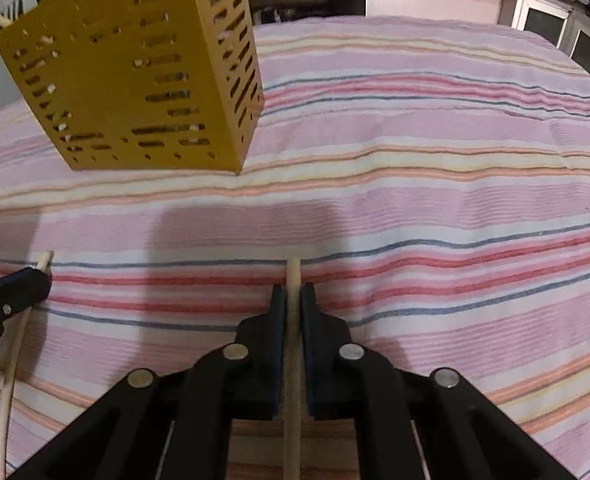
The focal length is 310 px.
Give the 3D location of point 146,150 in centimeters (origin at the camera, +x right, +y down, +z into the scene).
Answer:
(-9.2, -5.4, 16.9)

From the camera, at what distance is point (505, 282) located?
0.12 m

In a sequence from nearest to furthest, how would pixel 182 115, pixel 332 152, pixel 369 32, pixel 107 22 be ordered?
1. pixel 107 22
2. pixel 182 115
3. pixel 332 152
4. pixel 369 32

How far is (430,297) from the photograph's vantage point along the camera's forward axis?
0.12 metres

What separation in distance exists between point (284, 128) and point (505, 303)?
0.527 feet

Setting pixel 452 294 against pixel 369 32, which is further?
pixel 369 32

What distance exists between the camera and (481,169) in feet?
0.51

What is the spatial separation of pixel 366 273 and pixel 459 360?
2.23 inches

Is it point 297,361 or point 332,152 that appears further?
point 332,152

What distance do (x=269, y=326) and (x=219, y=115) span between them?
108 millimetres

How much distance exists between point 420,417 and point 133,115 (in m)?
0.19

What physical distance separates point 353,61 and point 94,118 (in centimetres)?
19.8

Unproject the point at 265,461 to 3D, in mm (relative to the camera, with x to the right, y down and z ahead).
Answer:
(-11, 86, 97)

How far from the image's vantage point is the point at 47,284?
0.14 meters

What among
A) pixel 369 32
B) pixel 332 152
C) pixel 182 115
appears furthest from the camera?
pixel 369 32

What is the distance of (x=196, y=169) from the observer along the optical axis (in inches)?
7.02

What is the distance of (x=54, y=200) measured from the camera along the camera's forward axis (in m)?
0.18

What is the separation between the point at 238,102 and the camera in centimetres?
15.7

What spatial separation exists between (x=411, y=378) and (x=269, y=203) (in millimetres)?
110

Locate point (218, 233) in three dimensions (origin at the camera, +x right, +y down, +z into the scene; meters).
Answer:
(-0.038, -0.003, 0.150)

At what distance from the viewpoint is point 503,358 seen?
0.343 ft

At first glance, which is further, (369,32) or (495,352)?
(369,32)

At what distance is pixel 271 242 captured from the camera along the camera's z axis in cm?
14.5
